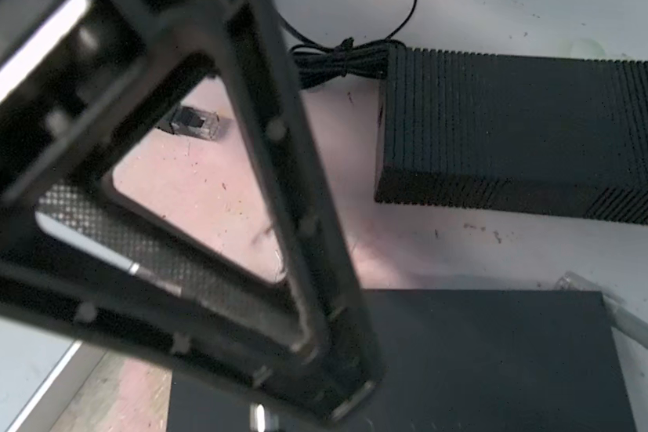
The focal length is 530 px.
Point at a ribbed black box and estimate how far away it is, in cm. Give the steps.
Position in the image: (595, 139)
Endpoints: (558, 215), (566, 59)
Apparent size = sqrt((566 - 558)^2 + (215 - 59)^2) = 156 px
True size ≈ 6.9 cm
Distance = focal length * true size / apparent size = 530 * 6.9 / 156 = 23.4 cm
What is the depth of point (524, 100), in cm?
23.8
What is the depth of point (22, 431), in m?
0.200
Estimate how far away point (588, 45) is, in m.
0.285
